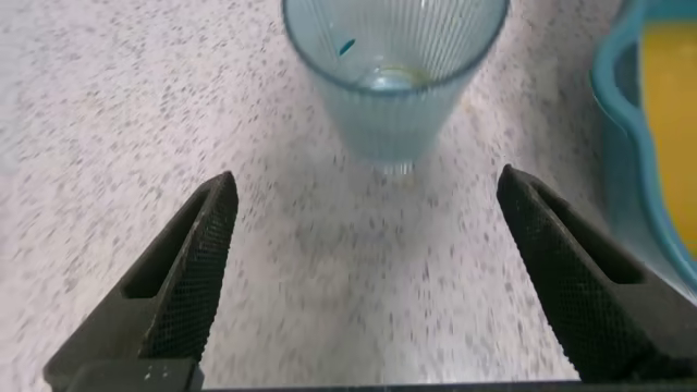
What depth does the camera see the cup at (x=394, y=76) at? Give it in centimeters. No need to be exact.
Roughly 23 centimeters
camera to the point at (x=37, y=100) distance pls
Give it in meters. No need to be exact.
Roughly 0.27 meters
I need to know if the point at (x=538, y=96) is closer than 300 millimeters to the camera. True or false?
True
